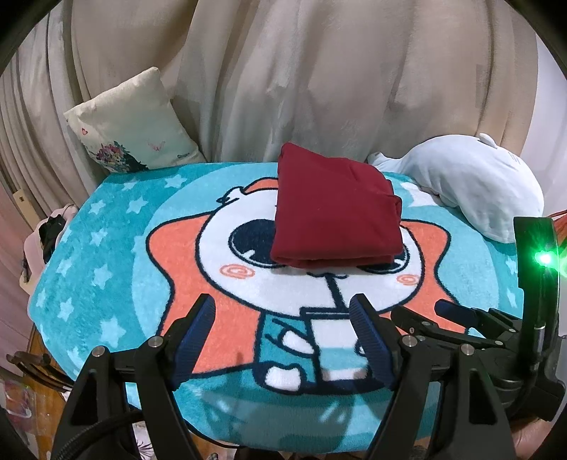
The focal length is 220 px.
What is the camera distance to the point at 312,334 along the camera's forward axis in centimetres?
25.9

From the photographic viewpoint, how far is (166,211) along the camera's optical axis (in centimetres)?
40.3

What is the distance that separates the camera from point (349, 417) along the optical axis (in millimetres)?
185

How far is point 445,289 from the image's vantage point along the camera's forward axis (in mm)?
286

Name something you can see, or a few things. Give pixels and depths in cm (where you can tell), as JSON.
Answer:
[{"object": "dark red garment", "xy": [333, 212], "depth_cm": 28.8}, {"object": "pale blue plush toy", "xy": [471, 184]}, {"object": "floral cushion", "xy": [131, 127], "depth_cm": 35.5}, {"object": "teal cartoon blanket", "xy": [106, 255], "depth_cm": 33.1}]

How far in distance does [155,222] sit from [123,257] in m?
0.097

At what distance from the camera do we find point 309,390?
0.212 metres

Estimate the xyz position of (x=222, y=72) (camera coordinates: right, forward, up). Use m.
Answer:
(-0.137, 0.375, 0.379)

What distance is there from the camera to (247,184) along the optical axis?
1.483 ft

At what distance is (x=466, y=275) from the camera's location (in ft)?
0.964

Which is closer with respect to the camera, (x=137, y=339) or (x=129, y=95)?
(x=137, y=339)

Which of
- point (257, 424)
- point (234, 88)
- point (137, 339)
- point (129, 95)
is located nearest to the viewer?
point (257, 424)

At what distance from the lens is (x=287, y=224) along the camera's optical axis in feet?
0.942

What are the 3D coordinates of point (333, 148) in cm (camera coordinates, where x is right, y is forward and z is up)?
(12.4, 48.9, 22.1)

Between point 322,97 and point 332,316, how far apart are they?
43.3 centimetres

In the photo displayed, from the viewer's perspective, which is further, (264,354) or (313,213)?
(313,213)

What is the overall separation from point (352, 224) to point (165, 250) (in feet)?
1.009

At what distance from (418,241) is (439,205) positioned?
0.145 m
